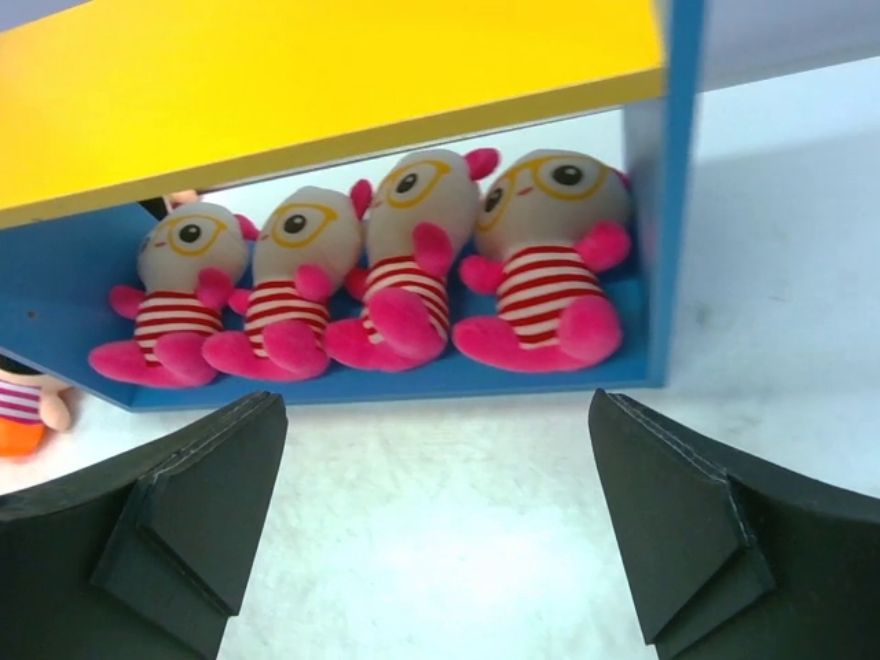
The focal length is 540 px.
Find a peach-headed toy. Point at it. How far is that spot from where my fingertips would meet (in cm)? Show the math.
Where the fingertips would meet: pixel (426, 396), depth ≈ 14.9 cm
Peach-headed toy: pixel (310, 241), depth ≈ 44.9 cm
Ahead = object depth - fingertip depth = 44.9 - 14.9 = 30.0 cm
Right of the fingertips ≈ -10.2 cm
Down from the fingertips ≈ -9.1 cm
Straight-line distance = sqrt(ahead^2 + right^2 + down^2) = sqrt(30.0^2 + (-10.2)^2 + (-9.1)^2) = 33.0 cm
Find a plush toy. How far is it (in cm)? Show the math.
Pixel: (554, 216)
Opposite edges: (533, 371), (555, 151)
Size in pixels = sqrt((555 - 533)^2 + (371 - 151)^2) = 221 px
Actual size ≈ 17.0 cm
Depth = focal length * actual size / size in pixels = 540 * 17.0 / 221 = 41.5 cm
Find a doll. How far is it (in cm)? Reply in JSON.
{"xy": [32, 406], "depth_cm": 53.8}
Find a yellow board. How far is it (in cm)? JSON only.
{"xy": [135, 99], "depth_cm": 27.8}
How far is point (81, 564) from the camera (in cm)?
6.6
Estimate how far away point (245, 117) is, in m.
0.23
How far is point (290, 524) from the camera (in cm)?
43.4
